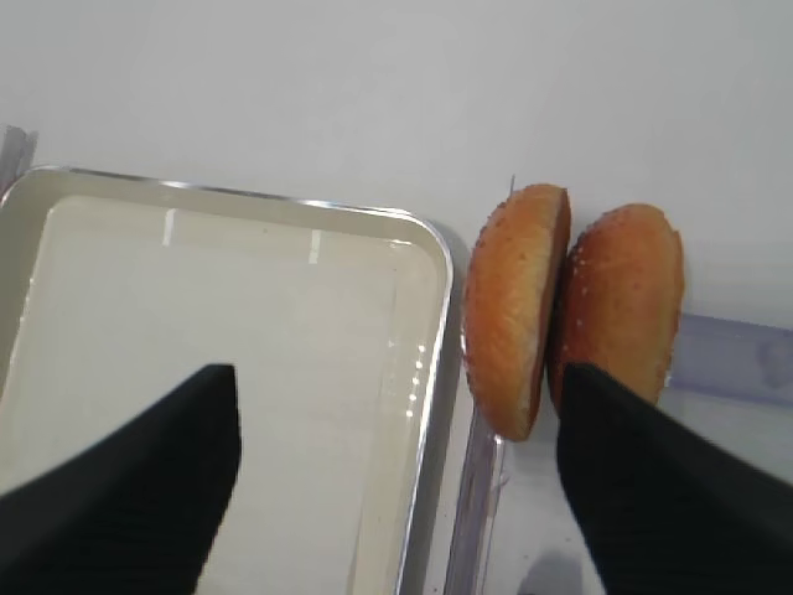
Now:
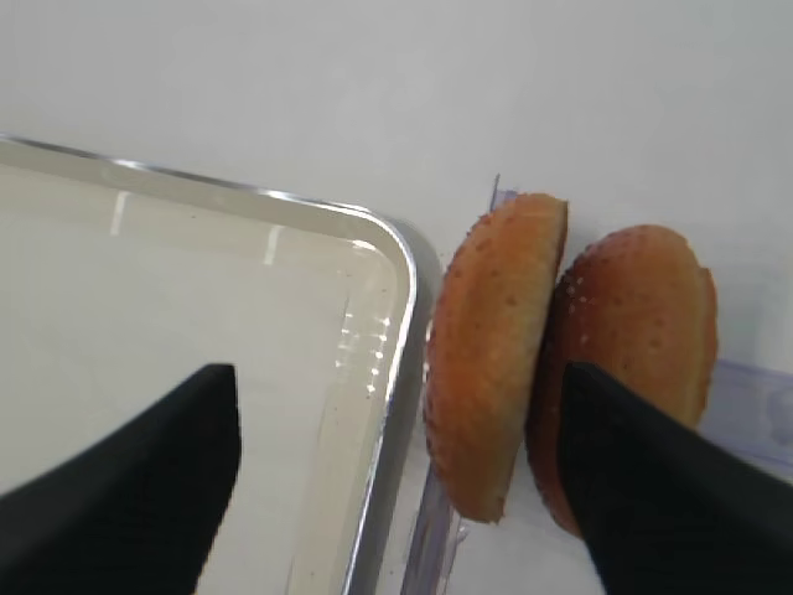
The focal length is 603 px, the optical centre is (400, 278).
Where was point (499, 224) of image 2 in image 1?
[512, 206]
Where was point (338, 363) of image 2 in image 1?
[391, 344]
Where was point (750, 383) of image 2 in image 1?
[742, 337]
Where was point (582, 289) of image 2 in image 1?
[582, 255]
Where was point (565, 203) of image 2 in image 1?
[564, 190]
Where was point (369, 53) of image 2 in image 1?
[402, 86]
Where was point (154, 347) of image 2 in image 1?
[237, 339]
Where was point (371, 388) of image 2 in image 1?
[419, 364]
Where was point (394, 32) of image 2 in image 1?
[421, 67]
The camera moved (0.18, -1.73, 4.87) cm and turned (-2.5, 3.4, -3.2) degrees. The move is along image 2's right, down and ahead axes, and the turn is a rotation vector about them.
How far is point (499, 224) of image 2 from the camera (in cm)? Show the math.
In image 1: (512, 206)
Lens distortion: small
With the camera's turn undone = (512, 206) rotated by (2.5, -3.4, 3.2) degrees = (480, 185)
Shift in y = 185 - 224 = -39 px
Pixels from centre = 185 - 278 = -93 px
Depth = (focal length * move down - pixels from centre * move ahead) / shift = (603 * (-1.73) - (-93) * 4.87) / (-39) = (-1043.19 - (-452.91)) / (-39) = -590.28 / (-39) = 15.1 cm
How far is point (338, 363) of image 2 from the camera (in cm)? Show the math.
In image 1: (391, 344)
Lens distortion: small
With the camera's turn undone = (391, 344) rotated by (2.5, -3.4, 3.2) degrees = (352, 316)
Shift in y = 316 - 363 = -47 px
Pixels from centre = 316 - 278 = 38 px
Depth = (focal length * move down - pixels from centre * move ahead) / shift = (603 * (-1.73) - 38 * 4.87) / (-47) = (-1043.19 - 185.06) / (-47) = -1228.25 / (-47) = 26.1 cm
